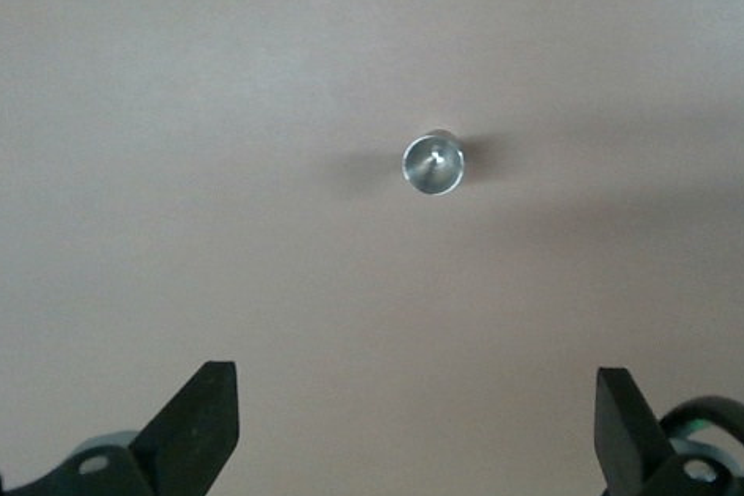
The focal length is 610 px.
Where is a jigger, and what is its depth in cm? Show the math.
Location: (434, 162)
Edges: (434, 131), (434, 194)
Size in the image = 194 − 131 = 63 px
Real size ≈ 5.1 cm
Distance from the camera = focal length × real size / size in the image = 610 × 5.1 / 63 = 49.4 cm
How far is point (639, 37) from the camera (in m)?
0.587
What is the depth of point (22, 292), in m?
0.625
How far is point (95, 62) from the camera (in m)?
0.594
